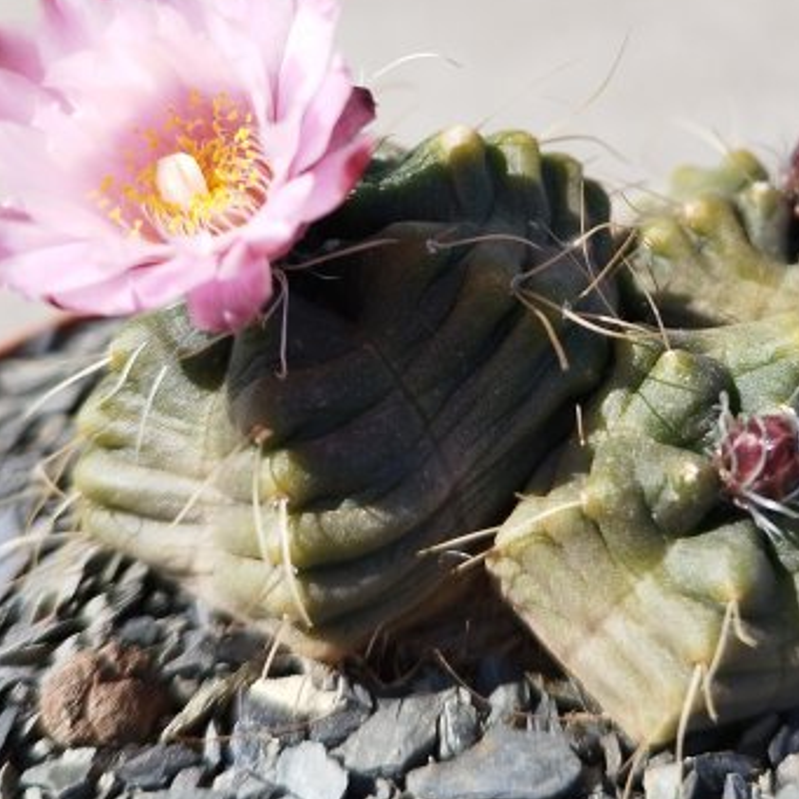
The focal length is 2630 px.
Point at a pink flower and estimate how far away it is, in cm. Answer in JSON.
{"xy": [165, 132], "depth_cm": 20.7}
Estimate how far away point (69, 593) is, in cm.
23.7
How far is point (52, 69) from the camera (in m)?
0.205
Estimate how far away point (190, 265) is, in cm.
19.3
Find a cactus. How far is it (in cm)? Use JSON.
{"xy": [483, 408], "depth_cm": 21.4}
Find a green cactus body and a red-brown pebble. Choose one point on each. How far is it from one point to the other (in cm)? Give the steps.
Green cactus body: pixel (364, 397), depth: about 21.1 cm
Red-brown pebble: pixel (104, 699), depth: about 22.4 cm
Gap in the image plane: about 3.5 cm
Depth gap = 22.4 - 21.1 = 1.3 cm
Total distance = sqrt(gap in the image plane^2 + depth gap^2) = sqrt(3.5^2 + 1.3^2) = 3.7 cm
